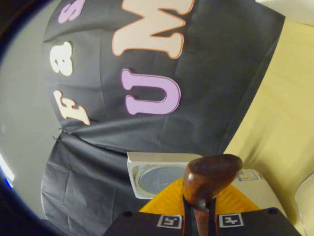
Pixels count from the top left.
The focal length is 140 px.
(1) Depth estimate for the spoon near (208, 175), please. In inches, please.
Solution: 2.8 in
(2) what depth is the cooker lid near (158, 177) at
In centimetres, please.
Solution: 33.8 cm
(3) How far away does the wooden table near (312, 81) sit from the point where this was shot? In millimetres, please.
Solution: 162 mm
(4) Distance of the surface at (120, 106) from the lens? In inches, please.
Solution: 30.4 in
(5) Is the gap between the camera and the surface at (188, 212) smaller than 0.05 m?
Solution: no
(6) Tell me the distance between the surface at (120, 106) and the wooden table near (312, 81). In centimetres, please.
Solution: 83.2 cm
